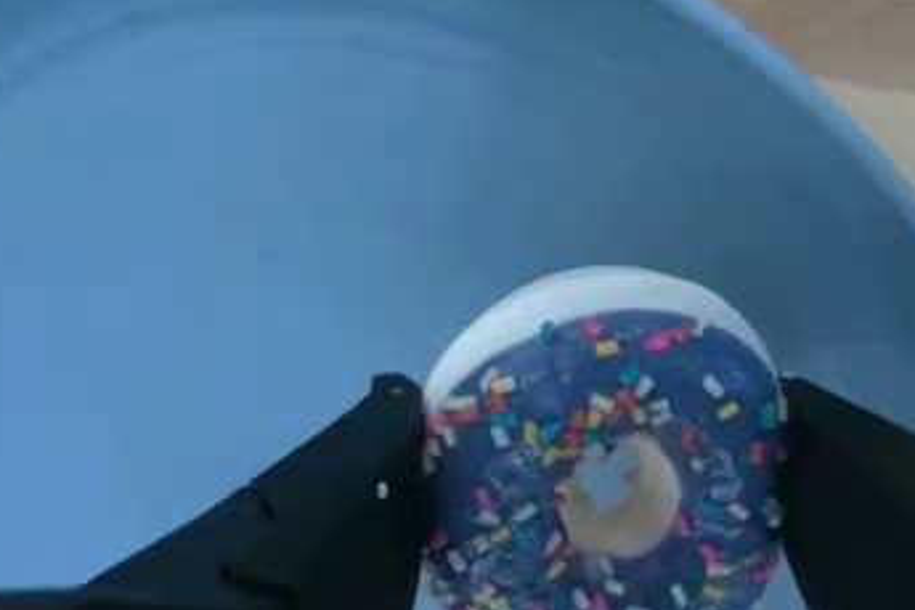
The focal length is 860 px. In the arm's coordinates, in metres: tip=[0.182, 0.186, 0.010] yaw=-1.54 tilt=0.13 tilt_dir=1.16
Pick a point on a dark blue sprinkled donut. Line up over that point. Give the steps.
Dark blue sprinkled donut: at (598, 473)
Where the gripper would land: (598, 406)
Offset right in the picture ~ 0.000 m
Offset up in the picture ~ 0.002 m
Picture right, in the arm's axes = (cos(yaw), sin(yaw)) = (cos(-1.54), sin(-1.54)) = (0.031, -1.000)
Picture up, in the arm's axes = (-sin(yaw), cos(yaw)) = (1.000, 0.031)
Move = offset right * picture right + offset up * picture up = 0.000 * (0.031, -1.000) + 0.002 * (1.000, 0.031) = (0.002, 0.000) m
Target = tip + move = (0.182, 0.186) + (0.002, 0.000) = (0.184, 0.186) m
Length of the move = sqrt(0.002**2 + 0.000**2) = 0.002 m
Lined up to begin with (within 0.02 m)? 0.002 < 0.02, so yes
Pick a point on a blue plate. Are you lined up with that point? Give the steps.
Blue plate: at (64, 311)
Where the gripper would land: (598, 406)
Offset right in the picture ~ -0.083 m
Offset up in the picture ~ 0.003 m
Picture right, in the arm's axes = (cos(yaw), sin(yaw)) = (cos(-1.54), sin(-1.54)) = (0.031, -1.000)
Picture up, in the arm's axes = (-sin(yaw), cos(yaw)) = (1.000, 0.031)
Move = offset right * picture right + offset up * picture up = -0.083 * (0.031, -1.000) + 0.003 * (1.000, 0.031) = (0.000, 0.083) m
Target = tip + move = (0.182, 0.186) + (0.000, 0.083) = (0.182, 0.269) m
Length of the move = sqrt(0.000**2 + 0.083**2) = 0.083 m
Lined up (within 0.02 m)? 0.083 >= 0.02, so no
